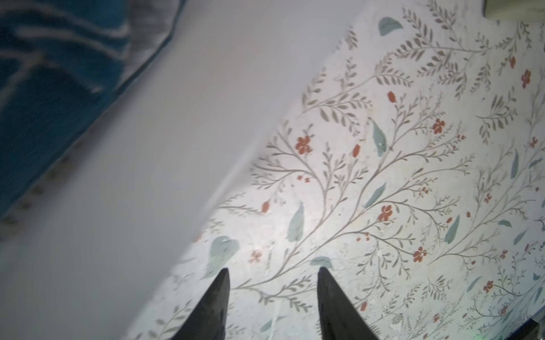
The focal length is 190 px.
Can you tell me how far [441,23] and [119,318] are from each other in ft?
1.030

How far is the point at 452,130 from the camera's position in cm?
18.4

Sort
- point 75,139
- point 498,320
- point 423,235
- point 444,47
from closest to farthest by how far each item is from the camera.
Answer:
point 75,139
point 444,47
point 423,235
point 498,320

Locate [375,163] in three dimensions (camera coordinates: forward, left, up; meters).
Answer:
(0.164, -0.088, 0.005)

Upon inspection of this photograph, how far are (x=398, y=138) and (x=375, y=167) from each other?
0.105 ft

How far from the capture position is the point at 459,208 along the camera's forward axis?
21.1cm

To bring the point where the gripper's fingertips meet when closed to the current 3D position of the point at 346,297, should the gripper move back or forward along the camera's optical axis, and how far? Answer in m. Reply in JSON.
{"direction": "back", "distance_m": 0.020}

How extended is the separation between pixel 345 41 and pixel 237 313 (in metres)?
0.208

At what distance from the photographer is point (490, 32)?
0.174m

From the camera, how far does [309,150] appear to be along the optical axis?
0.143 m

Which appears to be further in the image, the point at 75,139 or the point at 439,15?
the point at 439,15

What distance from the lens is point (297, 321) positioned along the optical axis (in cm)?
17.1

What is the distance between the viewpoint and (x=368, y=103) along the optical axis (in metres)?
0.151

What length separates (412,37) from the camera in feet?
0.495

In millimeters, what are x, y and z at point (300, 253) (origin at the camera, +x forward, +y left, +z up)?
(158, -23, -65)

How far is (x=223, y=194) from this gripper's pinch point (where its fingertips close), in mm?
60

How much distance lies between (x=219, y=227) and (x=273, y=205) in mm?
41

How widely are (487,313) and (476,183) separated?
21.2cm

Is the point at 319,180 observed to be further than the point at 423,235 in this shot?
No

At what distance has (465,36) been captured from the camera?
0.167 metres

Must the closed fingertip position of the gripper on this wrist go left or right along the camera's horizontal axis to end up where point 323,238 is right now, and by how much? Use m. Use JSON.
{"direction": "right", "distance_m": 0.044}

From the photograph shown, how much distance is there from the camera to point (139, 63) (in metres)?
0.103

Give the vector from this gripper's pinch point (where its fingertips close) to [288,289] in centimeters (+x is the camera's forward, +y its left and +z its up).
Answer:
(6.7, -1.4, -4.4)

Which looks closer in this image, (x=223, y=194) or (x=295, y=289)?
(x=223, y=194)

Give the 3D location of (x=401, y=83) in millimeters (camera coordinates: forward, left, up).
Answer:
(156, -105, 67)

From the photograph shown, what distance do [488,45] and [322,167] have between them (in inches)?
7.64

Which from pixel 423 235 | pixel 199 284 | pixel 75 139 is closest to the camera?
pixel 75 139
